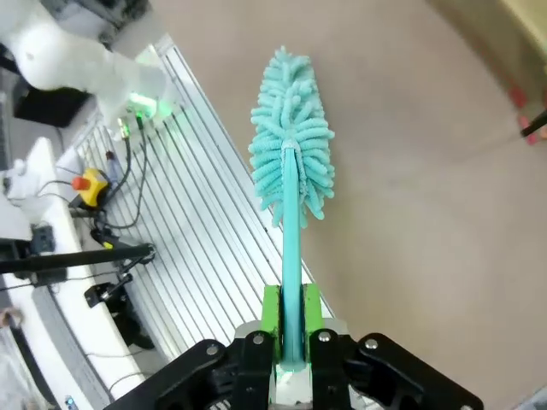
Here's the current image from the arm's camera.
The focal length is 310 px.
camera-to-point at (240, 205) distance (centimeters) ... 63.9
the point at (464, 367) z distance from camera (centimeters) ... 36.9
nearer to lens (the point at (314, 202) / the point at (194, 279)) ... point at (314, 202)
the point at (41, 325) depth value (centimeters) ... 74.5
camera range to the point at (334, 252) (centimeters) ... 44.1
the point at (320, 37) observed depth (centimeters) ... 44.4
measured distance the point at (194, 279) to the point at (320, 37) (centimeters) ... 55.9
